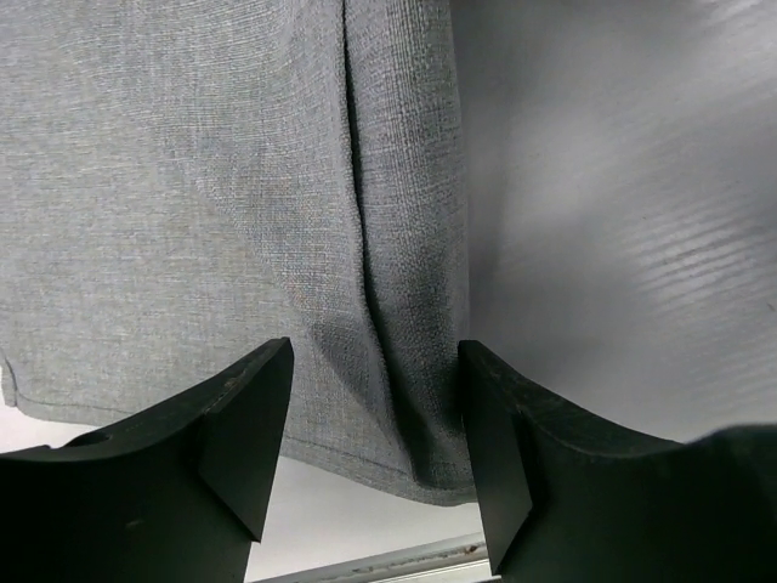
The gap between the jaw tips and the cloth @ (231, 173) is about 8.4 cm.
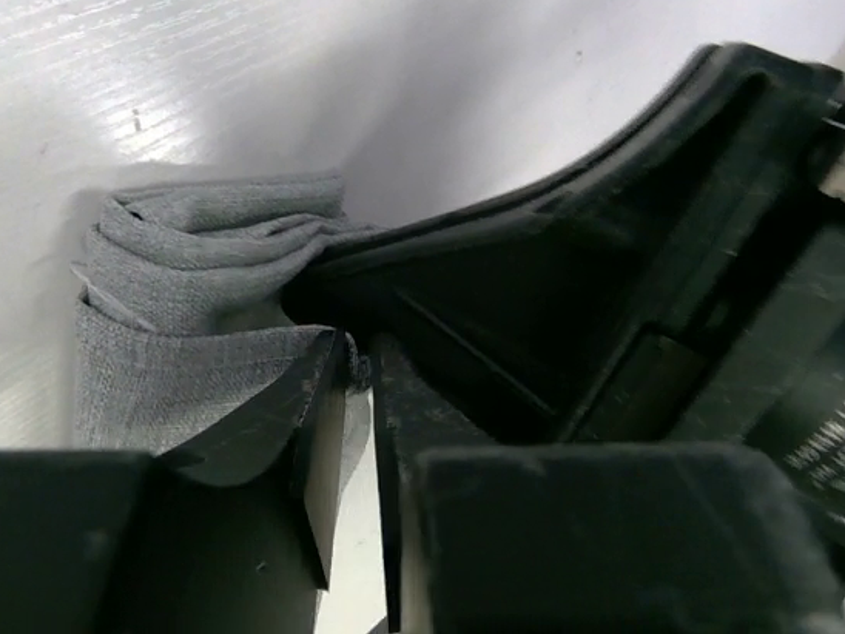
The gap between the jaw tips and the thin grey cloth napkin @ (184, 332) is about 4.2 cm.
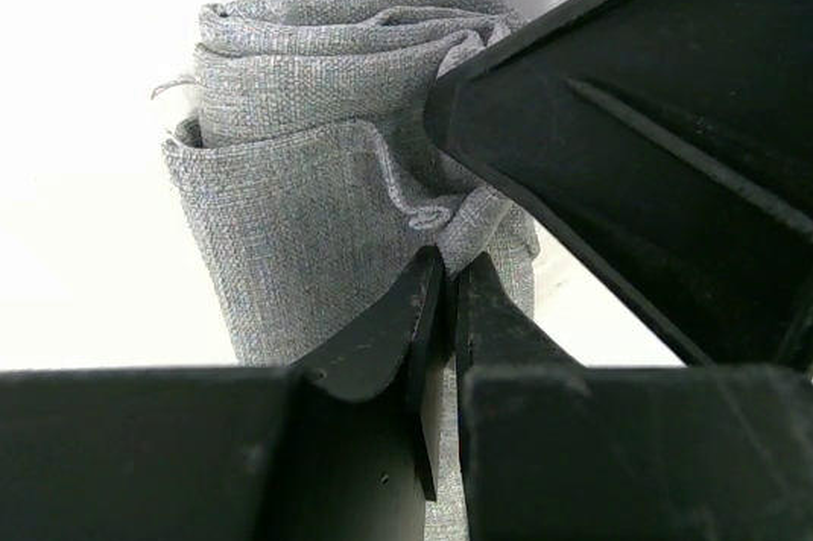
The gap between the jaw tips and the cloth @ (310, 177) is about 4.3 cm.
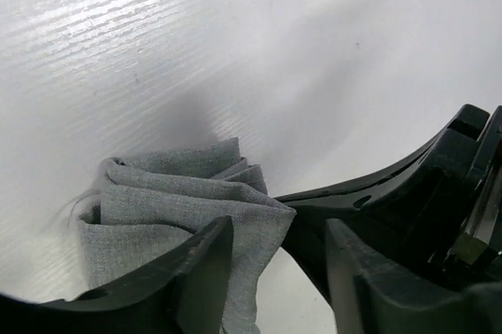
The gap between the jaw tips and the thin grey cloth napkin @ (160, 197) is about 6.0 cm.
